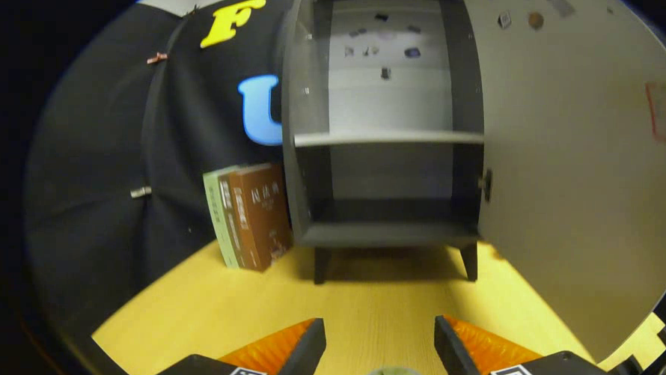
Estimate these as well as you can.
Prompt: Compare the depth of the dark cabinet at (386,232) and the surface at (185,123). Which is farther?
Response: It's the surface at (185,123).

